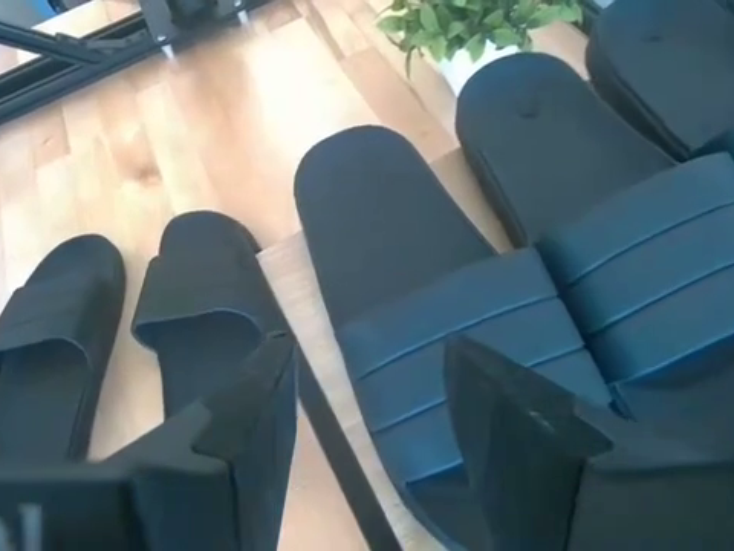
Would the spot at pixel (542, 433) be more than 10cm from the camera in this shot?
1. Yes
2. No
2. No
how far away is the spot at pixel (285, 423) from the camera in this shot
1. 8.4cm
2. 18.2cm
1. 8.4cm
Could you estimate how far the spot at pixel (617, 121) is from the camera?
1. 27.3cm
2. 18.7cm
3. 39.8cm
1. 27.3cm
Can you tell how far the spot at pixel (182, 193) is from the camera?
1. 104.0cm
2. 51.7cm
2. 51.7cm
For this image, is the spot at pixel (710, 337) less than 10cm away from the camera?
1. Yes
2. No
2. No
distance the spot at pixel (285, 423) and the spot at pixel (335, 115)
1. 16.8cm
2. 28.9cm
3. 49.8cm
3. 49.8cm
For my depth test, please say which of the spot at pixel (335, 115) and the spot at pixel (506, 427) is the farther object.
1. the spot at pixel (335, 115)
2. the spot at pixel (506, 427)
1. the spot at pixel (335, 115)
